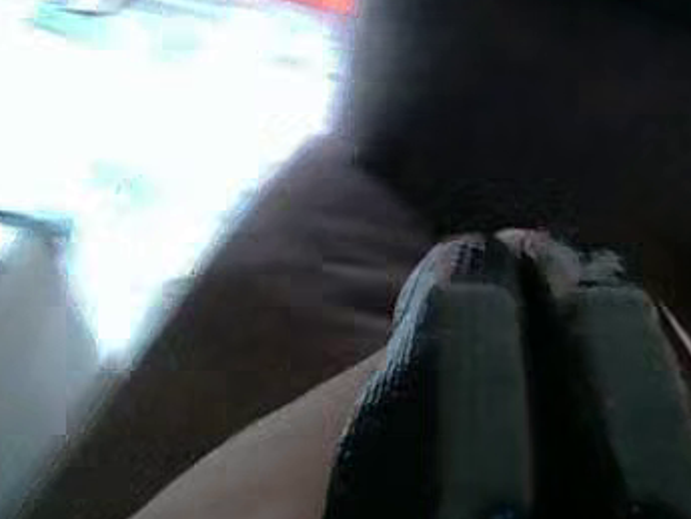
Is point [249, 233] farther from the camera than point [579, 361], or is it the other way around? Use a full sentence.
Of point [249, 233] and point [579, 361], the camera is farther from point [249, 233].
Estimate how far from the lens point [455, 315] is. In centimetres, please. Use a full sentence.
The camera sees point [455, 315] at a depth of 7 cm.
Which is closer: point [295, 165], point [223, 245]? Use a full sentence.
Between point [295, 165] and point [223, 245], the one closer to the camera is point [223, 245].
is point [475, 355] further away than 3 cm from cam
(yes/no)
yes
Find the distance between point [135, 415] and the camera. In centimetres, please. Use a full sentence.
The camera sees point [135, 415] at a depth of 42 cm.
